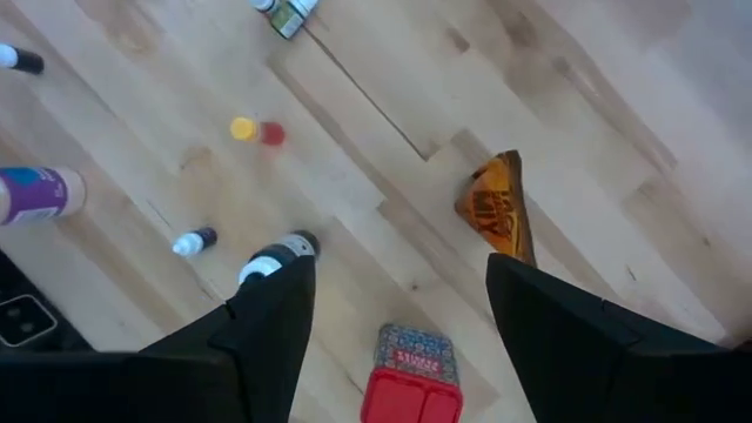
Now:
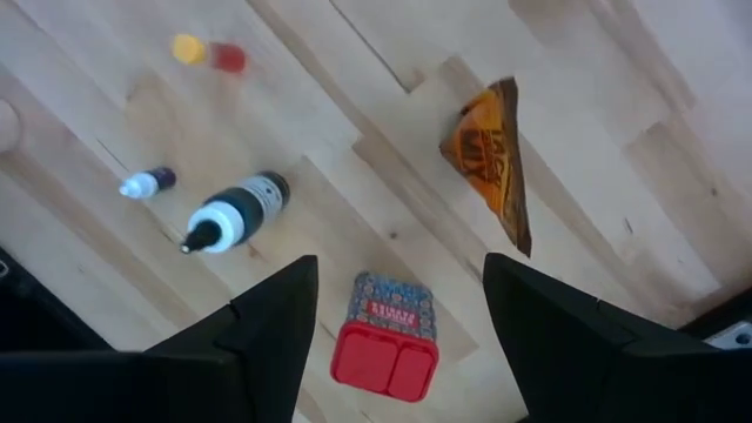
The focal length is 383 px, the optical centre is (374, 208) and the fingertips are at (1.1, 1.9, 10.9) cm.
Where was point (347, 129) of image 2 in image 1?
[372, 193]
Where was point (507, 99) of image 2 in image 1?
[512, 166]
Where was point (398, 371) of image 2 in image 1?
[426, 415]
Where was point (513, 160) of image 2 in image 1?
[521, 217]
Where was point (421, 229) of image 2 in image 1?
[440, 282]
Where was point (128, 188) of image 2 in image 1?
[180, 246]
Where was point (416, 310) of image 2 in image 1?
[439, 358]
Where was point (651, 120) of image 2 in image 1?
[640, 180]
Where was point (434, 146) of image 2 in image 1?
[449, 206]
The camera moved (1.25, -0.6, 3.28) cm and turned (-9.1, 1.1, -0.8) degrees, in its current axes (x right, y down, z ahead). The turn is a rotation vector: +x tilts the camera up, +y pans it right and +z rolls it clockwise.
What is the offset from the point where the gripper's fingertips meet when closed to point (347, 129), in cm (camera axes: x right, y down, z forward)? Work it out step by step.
In image 1: (372, 193)
Lens distortion: small
Without the rotation = (372, 193) rotated by (9.1, -1.1, 0.8) degrees = (365, 131)
Disparity in x = 365 - 347 = 18 px
Pixels from centre = 365 - 374 = -9 px
Depth = (focal length · move right - pixels from centre · move ahead) / disparity = (383 · 1.25 - (-9) · 3.28) / 18 = (478.75 - (-29.52)) / 18 = 508.27 / 18 = 28.2 cm
Right of the camera = (x - centre x) · depth / focal length = (347 - 374) · 28.2 / 383 = -2.0 cm
Down from the camera = (y - centre y) · depth / focal length = (129 - 208) · 28.2 / 383 = -5.8 cm
From the fingertips = (right, down, depth) - fingertips = (-2.0, -5.8, 28.2) - (1.1, 1.9, 10.9) = (-3.1, -7.7, 17.3) cm
Between the fingers? no
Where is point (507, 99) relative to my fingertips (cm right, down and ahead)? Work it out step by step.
In image 1: (512, 166)
Lens distortion: small
Without the rotation = (512, 166) rotated by (9.1, -1.1, 0.8) degrees = (509, 105)
Disparity in y = 105 - 99 = 6 px, too small to triangulate
Depth ≈ 16.5 cm
Right of the camera = (x - centre x) · depth / focal length = (507 - 374) · 16.5 / 383 = 5.7 cm
Down from the camera = (y - centre y) · depth / focal length = (99 - 208) · 16.5 / 383 = -4.7 cm
From the fingertips = (right, down, depth) - fingertips = (5.7, -4.7, 16.5) - (1.1, 1.9, 10.9) = (4.6, -6.6, 5.6) cm
Between the fingers? no
